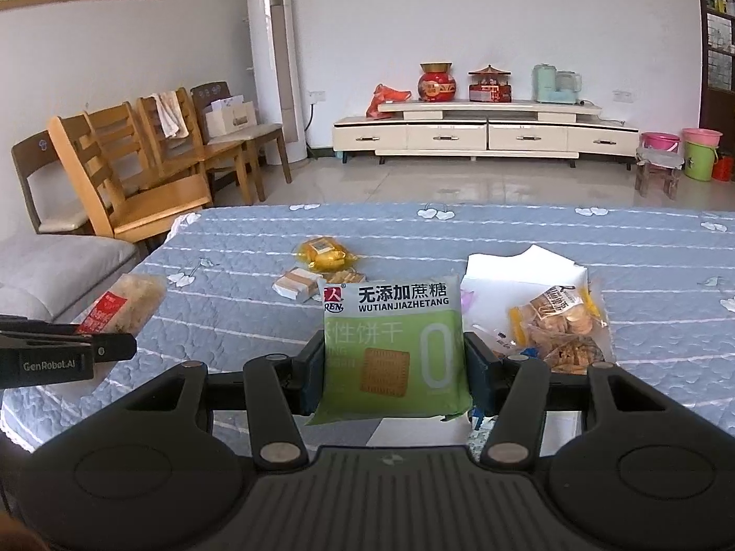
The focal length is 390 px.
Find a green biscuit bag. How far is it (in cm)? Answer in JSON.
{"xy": [393, 346], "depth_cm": 11.5}
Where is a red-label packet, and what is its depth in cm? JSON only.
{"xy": [123, 310], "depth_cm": 21.0}
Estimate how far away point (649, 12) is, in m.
2.011
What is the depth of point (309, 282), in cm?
46.4
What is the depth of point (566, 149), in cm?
246.0
